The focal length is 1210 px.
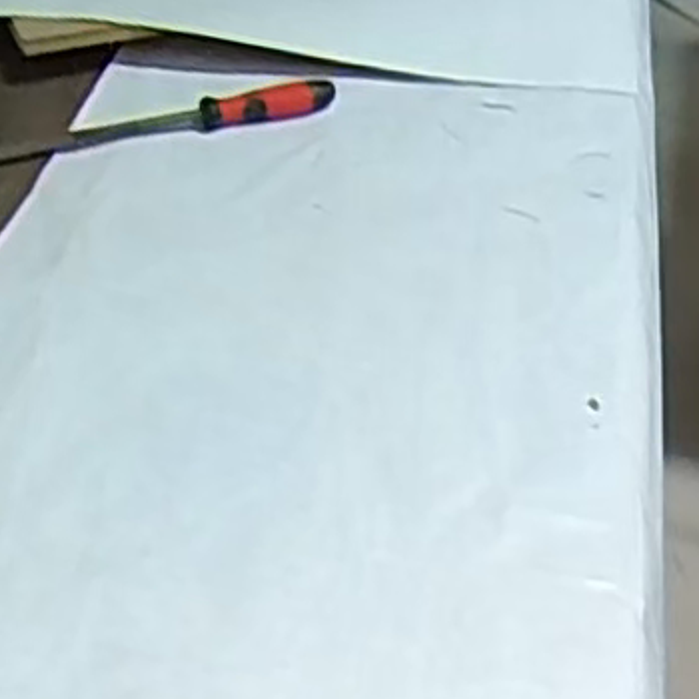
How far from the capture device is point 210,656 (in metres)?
0.336

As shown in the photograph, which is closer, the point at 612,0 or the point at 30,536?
the point at 30,536

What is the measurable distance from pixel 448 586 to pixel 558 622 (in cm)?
3.4

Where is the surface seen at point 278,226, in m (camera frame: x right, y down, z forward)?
(-0.028, -0.048, 0.483)

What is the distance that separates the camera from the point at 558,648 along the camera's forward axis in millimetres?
350

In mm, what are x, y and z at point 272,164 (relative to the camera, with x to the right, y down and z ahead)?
(-32, -76, 510)

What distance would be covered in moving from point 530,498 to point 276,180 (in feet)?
0.605

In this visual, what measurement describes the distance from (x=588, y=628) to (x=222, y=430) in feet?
0.442

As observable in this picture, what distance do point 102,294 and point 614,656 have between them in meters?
0.221

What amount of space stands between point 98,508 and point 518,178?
0.785 feet

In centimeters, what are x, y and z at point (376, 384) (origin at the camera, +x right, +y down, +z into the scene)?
(0.9, 1.2, 42.6)

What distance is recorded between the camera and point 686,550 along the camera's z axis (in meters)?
1.276

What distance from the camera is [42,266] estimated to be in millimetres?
454

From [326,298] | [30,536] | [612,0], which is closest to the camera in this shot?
[30,536]

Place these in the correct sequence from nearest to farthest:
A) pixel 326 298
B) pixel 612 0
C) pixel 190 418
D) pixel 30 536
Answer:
1. pixel 30 536
2. pixel 190 418
3. pixel 326 298
4. pixel 612 0

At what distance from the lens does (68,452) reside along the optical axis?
39.1 centimetres

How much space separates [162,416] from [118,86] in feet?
0.691

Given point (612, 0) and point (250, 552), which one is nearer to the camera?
point (250, 552)

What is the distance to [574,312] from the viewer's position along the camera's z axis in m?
0.462

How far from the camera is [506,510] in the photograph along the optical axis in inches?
15.21

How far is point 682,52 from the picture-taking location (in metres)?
2.086

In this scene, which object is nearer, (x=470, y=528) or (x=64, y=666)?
(x=64, y=666)

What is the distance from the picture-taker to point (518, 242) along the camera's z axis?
48.7cm
